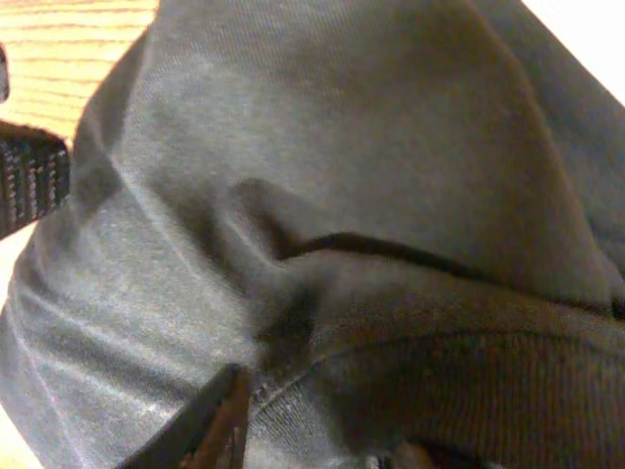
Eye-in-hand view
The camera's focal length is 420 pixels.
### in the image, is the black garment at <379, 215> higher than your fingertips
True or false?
True.

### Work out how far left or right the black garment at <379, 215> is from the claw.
Right by 1.8 cm.

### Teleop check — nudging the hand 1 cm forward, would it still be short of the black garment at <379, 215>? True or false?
True.

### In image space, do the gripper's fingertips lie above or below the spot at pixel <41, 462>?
Above.

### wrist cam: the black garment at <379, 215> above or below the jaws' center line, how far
Up by 3.3 cm.

